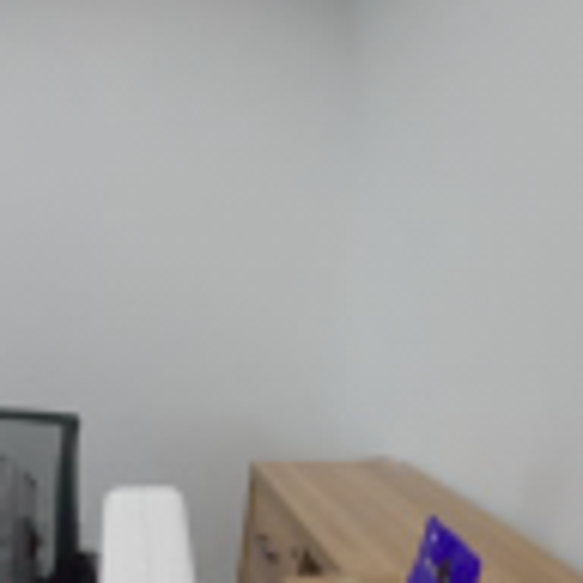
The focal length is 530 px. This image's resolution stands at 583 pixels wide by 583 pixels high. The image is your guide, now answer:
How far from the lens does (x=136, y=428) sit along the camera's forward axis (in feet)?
5.060

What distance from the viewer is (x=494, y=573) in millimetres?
766

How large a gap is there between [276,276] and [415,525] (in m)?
0.955

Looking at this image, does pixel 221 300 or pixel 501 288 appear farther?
pixel 221 300

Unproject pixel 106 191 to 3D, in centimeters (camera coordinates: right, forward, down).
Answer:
(-54.2, 154.0, -32.2)

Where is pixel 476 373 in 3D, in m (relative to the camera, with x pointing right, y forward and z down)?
(0.455, 1.223, 0.172)

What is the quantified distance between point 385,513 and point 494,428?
1.091ft

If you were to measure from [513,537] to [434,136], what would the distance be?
103.7 cm

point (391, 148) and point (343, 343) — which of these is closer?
point (391, 148)

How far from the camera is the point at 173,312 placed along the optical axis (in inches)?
63.03

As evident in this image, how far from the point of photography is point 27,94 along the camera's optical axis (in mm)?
1455

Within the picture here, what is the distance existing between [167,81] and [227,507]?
140.5 centimetres

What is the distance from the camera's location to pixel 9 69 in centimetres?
143.3

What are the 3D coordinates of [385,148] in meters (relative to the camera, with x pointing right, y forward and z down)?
(0.320, 1.666, -0.467)

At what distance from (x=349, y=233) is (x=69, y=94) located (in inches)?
39.91

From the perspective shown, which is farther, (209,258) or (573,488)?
(209,258)

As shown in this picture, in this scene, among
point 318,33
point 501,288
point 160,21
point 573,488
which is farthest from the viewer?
point 318,33

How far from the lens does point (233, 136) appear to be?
66.44 inches

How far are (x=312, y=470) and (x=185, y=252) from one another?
0.763m

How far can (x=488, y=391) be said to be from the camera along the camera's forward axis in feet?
3.858

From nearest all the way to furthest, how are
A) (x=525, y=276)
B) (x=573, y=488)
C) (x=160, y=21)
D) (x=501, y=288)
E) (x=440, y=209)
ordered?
(x=573, y=488) → (x=525, y=276) → (x=501, y=288) → (x=440, y=209) → (x=160, y=21)

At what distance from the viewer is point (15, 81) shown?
1.442m

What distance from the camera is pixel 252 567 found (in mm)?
1165
